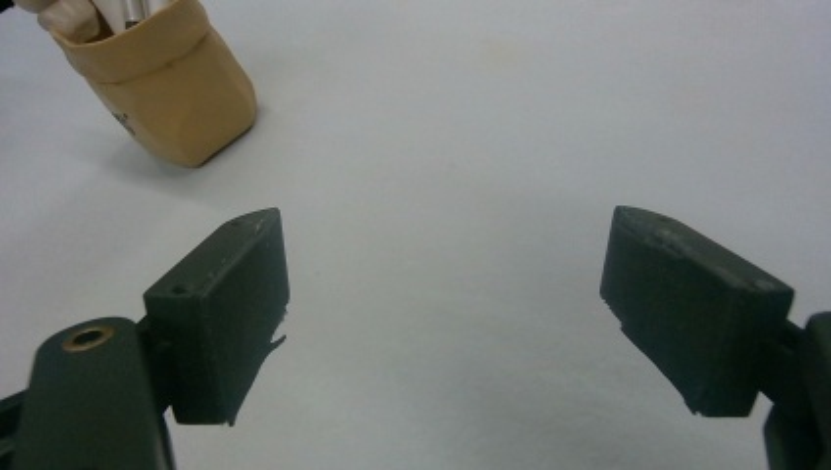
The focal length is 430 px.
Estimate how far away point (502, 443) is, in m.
0.132
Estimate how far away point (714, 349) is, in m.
0.072
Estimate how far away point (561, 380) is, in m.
0.140
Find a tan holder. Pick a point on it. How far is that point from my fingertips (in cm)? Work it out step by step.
Where the fingertips would meet: at (448, 267), depth ~ 11.2 cm
Tan holder: at (165, 77), depth ~ 20.2 cm
Forward = object depth - fingertip depth = 20.2 - 11.2 = 9.0 cm
Right of the fingertips ~ -12.8 cm
Down from the fingertips ~ -8.4 cm
Distance = sqrt(forward**2 + right**2 + down**2) = sqrt(9.0**2 + (-12.8)**2 + (-8.4)**2) = 17.8 cm
